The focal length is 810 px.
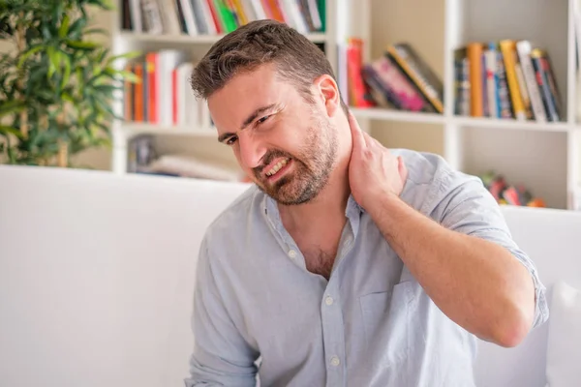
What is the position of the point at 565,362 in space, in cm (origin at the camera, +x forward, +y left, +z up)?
(153, -52, -32)

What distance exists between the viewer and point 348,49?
11.0 ft

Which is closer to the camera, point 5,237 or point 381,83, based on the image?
point 5,237

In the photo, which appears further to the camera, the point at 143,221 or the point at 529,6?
the point at 529,6

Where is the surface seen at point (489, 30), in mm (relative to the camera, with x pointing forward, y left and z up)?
(3328, -814, 667)

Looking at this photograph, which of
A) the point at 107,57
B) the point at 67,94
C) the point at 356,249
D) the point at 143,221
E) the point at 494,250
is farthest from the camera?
the point at 107,57

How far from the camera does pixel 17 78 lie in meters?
3.06

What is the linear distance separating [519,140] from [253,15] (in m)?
1.23

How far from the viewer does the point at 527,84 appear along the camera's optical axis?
300cm

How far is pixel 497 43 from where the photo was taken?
3.24m

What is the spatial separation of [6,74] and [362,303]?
80.5 inches

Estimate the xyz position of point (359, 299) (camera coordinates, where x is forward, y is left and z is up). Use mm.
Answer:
(1488, -127, -194)

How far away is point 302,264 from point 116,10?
237 centimetres

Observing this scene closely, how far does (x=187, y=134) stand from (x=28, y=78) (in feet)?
3.53

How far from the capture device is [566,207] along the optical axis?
10.3 ft

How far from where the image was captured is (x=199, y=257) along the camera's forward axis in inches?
64.3

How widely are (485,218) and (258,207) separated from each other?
468 mm

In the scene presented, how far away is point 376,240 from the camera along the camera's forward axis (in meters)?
1.51

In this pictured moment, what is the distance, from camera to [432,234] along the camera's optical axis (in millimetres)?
1300

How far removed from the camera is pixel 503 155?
3385mm

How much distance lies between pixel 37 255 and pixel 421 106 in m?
1.78

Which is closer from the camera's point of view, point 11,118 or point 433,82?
point 433,82

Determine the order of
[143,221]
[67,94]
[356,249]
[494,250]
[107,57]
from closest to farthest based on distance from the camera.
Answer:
[494,250], [356,249], [143,221], [67,94], [107,57]
